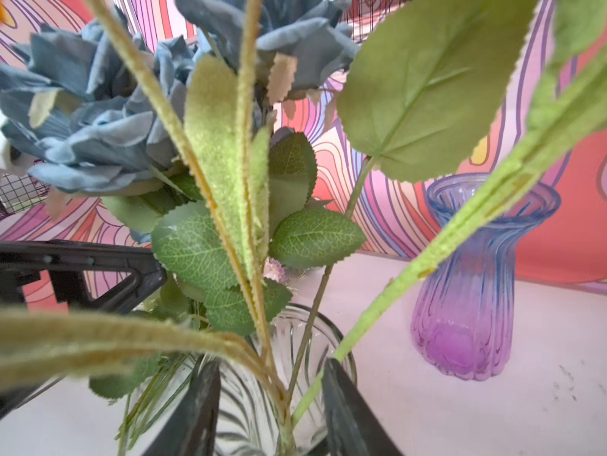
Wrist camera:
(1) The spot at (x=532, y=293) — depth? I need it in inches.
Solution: 17.8 inches
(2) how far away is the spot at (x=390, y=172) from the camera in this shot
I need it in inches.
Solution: 6.2 inches
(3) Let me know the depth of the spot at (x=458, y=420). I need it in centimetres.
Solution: 31.2 centimetres
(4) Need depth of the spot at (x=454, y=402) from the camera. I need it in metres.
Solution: 0.327 metres
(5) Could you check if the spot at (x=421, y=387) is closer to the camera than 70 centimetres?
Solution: yes
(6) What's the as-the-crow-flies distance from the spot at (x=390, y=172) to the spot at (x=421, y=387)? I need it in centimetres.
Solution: 30.2 centimetres
